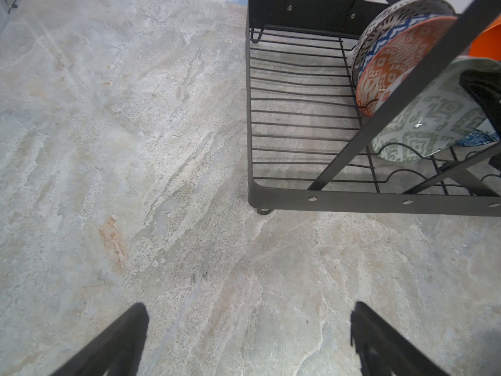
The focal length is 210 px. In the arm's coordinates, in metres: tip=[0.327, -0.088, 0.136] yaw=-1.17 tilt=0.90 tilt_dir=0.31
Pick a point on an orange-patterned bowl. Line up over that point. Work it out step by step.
Orange-patterned bowl: at (390, 65)
Where the gripper would land: (236, 300)
Gap right in the picture: about 0.164 m
Gap up in the picture: about 0.227 m
Picture right, in the arm's axes = (cos(yaw), sin(yaw)) = (cos(-1.17), sin(-1.17)) = (0.390, -0.921)
Picture up, in the arm's axes = (-sin(yaw), cos(yaw)) = (0.921, 0.390)
Move = gap right * picture right + gap up * picture up = 0.164 * (0.390, -0.921) + 0.227 * (0.921, 0.390) = (0.273, -0.063) m
New position = tip + move = (0.327, -0.088) + (0.273, -0.063) = (0.600, -0.151) m
Length of the move = sqrt(0.273^2 + (-0.063)^2) = 0.280 m
Lined up already (within 0.02 m)? 0.280 >= 0.02, so no
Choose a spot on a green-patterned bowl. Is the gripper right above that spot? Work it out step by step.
Green-patterned bowl: at (425, 130)
Where the gripper would land: (236, 300)
Gap right in the picture: about 0.225 m
Gap up in the picture: about 0.177 m
Picture right, in the arm's axes = (cos(yaw), sin(yaw)) = (cos(-1.17), sin(-1.17)) = (0.390, -0.921)
Picture up, in the arm's axes = (-sin(yaw), cos(yaw)) = (0.921, 0.390)
Move = gap right * picture right + gap up * picture up = 0.225 * (0.390, -0.921) + 0.177 * (0.921, 0.390) = (0.251, -0.138) m
New position = tip + move = (0.327, -0.088) + (0.251, -0.138) = (0.578, -0.226) m
Length of the move = sqrt(0.251^2 + (-0.138)^2) = 0.286 m
Lined up (within 0.02 m)? 0.286 >= 0.02, so no
